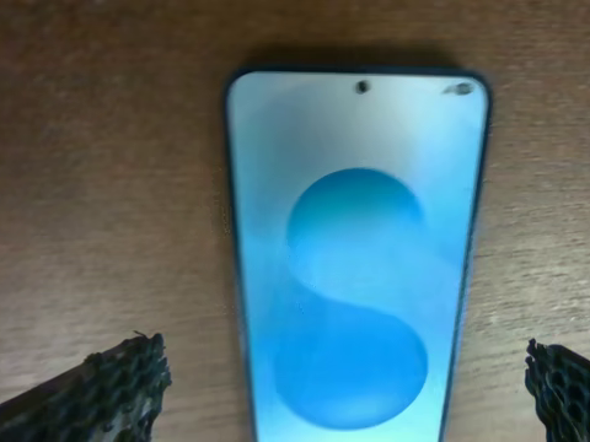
How far sideways must you move the gripper to be aligned with the phone located at column 357, row 143 in cm? -> From here, 0.1 centimeters right.
How far do you have to raise or lower the gripper, in its own frame, to point straight at the phone located at column 357, row 143 in cm? -> I'd say 4.1 centimeters up.
Forward gap along the gripper's axis between gripper tips and the phone located at column 357, row 143 in cm? -> Estimated 4.6 centimeters.
